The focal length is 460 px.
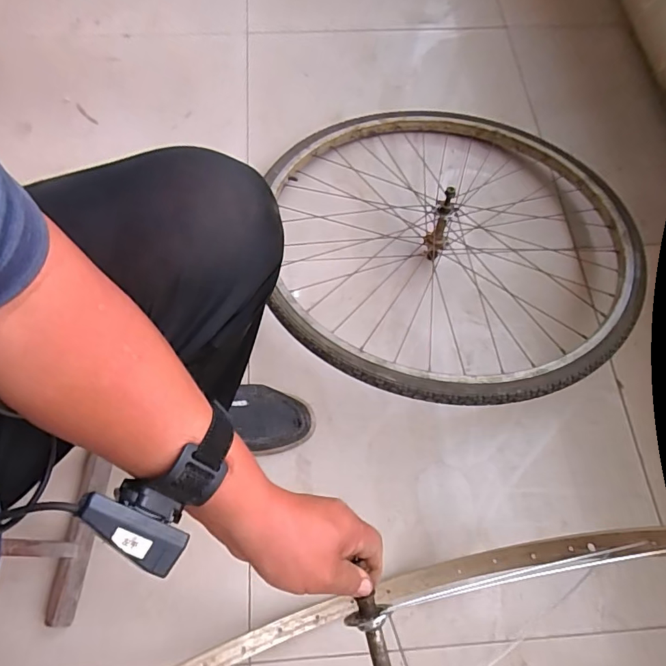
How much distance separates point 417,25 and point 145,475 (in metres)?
1.082

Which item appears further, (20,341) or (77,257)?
(77,257)

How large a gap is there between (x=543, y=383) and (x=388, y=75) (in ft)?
2.464

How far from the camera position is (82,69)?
1000mm

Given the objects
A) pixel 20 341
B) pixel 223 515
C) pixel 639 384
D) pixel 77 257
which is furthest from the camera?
pixel 639 384

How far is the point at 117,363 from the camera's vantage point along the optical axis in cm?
26.8

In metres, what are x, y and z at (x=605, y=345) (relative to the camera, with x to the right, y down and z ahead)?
(0.359, 0.016, 0.616)

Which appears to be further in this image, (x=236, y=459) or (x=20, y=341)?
(x=236, y=459)

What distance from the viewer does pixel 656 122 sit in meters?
0.871

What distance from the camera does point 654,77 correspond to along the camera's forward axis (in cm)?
86.1

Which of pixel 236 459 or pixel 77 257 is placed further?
pixel 236 459

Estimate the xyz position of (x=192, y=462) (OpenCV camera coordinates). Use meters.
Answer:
(-0.088, 0.081, 0.291)

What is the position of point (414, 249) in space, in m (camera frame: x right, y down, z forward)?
(0.136, -0.138, 0.773)

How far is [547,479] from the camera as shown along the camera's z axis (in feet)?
2.257

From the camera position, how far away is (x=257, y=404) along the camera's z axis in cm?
68.3

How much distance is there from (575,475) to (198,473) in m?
0.610

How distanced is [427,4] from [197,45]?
0.516 m

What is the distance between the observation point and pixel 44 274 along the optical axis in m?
0.243

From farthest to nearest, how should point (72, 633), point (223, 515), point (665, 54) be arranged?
point (665, 54) → point (72, 633) → point (223, 515)

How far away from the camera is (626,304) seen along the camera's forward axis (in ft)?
2.121

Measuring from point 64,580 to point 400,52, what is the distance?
112.7 cm

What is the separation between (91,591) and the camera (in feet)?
2.042

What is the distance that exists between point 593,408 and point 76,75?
1.194m
